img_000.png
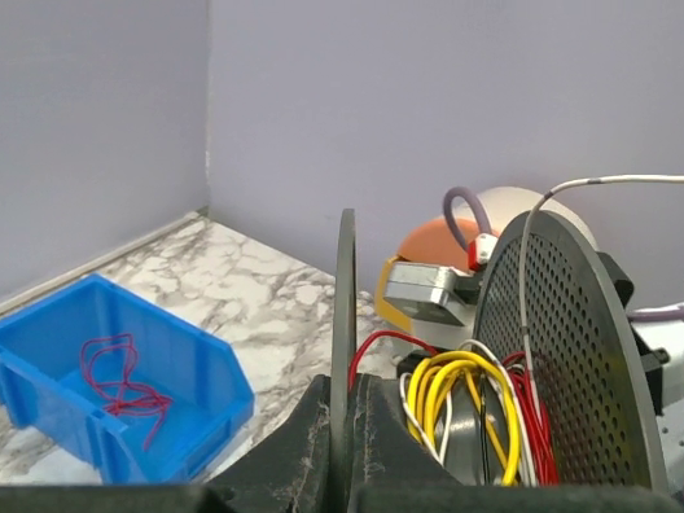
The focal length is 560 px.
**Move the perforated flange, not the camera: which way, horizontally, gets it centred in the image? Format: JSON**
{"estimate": "left"}

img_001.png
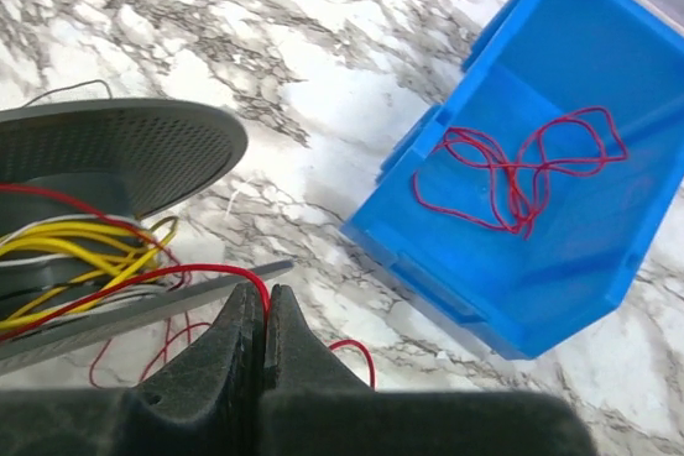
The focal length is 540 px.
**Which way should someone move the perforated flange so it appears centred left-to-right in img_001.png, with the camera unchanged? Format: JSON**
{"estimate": "right"}

